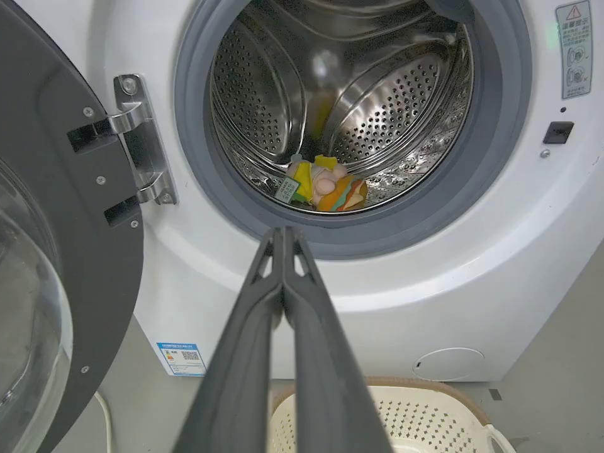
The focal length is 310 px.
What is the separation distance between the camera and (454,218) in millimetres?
361

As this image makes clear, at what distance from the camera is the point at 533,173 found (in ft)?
1.068

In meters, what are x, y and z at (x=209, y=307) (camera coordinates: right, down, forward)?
(-0.135, 0.117, 0.441)

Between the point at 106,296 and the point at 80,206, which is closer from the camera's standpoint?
the point at 80,206

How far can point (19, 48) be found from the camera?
0.184 meters

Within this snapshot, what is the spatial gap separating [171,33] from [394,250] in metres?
0.333

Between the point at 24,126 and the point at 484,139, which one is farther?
the point at 484,139

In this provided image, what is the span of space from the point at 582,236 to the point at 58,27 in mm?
559

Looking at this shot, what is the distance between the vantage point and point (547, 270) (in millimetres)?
382

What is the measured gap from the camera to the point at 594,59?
0.258m

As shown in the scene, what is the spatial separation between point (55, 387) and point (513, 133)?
1.427 ft

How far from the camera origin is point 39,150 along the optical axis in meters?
0.212

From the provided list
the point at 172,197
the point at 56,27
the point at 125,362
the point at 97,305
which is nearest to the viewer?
the point at 56,27

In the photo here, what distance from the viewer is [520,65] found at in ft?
0.852

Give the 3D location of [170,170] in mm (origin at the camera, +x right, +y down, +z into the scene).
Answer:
(-147, -62, 330)

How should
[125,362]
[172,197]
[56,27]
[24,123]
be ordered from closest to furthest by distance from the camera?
1. [24,123]
2. [56,27]
3. [172,197]
4. [125,362]

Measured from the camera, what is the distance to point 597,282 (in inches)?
29.53

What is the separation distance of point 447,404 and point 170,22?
0.557 meters

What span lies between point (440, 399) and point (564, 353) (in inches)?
14.76

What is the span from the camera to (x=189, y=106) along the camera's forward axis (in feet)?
0.948

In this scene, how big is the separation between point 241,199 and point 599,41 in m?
0.370

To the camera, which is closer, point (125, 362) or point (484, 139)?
point (484, 139)

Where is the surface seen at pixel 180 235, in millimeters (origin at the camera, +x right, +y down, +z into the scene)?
(-157, 12, 385)
